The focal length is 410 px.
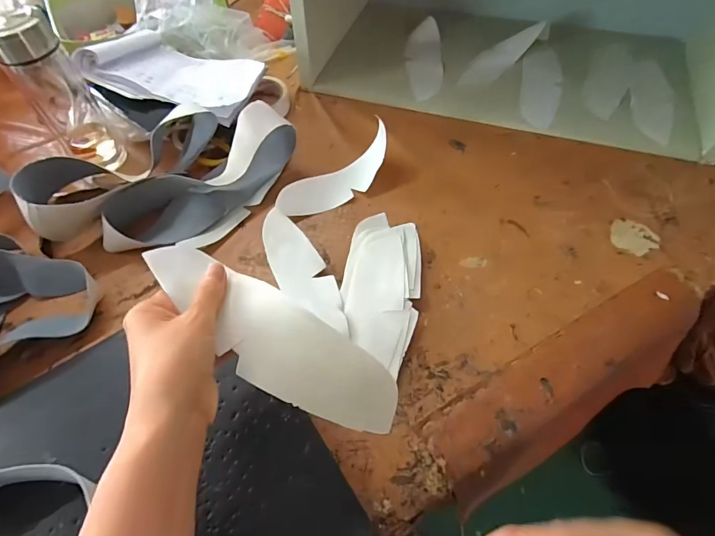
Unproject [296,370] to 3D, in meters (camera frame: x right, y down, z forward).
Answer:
(-0.046, 0.076, 0.302)

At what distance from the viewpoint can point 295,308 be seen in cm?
31.6

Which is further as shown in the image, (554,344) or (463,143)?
(463,143)

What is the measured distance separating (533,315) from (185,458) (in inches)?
14.20

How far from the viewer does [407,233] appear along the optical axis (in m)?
0.50

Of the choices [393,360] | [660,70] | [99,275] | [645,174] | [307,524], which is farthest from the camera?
[660,70]

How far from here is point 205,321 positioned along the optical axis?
28.2 cm

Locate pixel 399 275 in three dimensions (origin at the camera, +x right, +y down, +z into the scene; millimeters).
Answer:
(45, 9, 457)

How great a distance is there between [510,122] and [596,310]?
0.30 metres

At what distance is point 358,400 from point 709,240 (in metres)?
0.47

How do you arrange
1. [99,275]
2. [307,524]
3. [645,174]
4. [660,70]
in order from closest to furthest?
[307,524], [99,275], [645,174], [660,70]

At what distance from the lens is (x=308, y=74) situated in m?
0.64

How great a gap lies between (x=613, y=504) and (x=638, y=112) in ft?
2.92

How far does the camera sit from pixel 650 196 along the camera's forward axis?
20.99 inches

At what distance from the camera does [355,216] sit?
52.9cm

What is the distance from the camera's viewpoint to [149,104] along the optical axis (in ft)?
1.80

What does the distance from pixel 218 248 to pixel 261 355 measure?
0.23 metres

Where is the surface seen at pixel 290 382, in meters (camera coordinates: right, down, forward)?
(-0.050, 0.084, 0.300)

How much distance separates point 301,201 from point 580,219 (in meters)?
0.34

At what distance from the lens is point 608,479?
1.02 metres

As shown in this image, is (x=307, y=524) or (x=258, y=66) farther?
(x=258, y=66)

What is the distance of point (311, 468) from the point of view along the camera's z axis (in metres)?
0.35

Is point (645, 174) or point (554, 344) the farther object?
point (645, 174)
